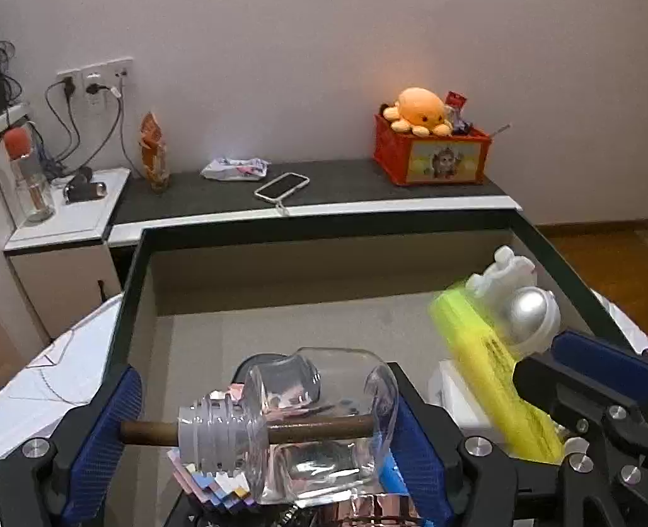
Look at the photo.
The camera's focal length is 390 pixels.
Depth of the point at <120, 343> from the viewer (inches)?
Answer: 6.3
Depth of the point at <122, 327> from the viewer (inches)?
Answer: 6.5
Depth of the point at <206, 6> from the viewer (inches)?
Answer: 33.3
